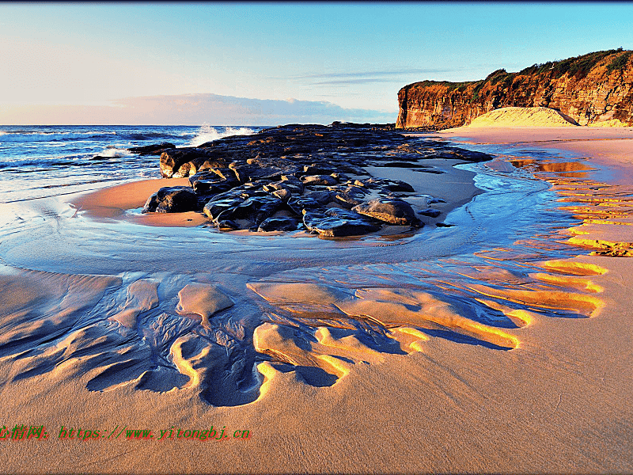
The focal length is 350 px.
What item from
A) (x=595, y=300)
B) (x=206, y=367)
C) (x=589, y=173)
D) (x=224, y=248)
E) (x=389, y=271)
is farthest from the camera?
(x=589, y=173)

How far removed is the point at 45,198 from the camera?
794cm

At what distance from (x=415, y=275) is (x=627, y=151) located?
13736mm

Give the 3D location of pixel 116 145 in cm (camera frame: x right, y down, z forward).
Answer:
(-1673, -772, 2939)

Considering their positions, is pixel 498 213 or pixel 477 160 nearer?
pixel 498 213

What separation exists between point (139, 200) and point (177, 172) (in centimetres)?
372

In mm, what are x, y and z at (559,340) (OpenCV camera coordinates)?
(1292, 549, 1897)

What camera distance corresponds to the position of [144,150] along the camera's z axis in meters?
23.4

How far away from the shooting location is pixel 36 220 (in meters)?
5.75

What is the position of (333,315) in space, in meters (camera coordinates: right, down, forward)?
(0.12, 0.54, 2.44)

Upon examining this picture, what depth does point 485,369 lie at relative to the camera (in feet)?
5.55

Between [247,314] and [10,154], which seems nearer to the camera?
[247,314]

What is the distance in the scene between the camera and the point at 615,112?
29191 mm

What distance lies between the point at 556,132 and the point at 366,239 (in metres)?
25.8

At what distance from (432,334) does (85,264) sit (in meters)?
3.45

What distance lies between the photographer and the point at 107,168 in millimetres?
14711

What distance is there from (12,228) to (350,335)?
18.8 ft

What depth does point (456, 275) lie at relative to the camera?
10.4 ft

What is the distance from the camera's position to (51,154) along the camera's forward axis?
20464mm

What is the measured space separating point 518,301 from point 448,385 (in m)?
1.34

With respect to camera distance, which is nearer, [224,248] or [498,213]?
[224,248]

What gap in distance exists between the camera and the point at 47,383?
1.67m

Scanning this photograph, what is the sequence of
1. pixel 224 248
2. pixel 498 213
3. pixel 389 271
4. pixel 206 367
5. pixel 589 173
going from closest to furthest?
1. pixel 206 367
2. pixel 389 271
3. pixel 224 248
4. pixel 498 213
5. pixel 589 173
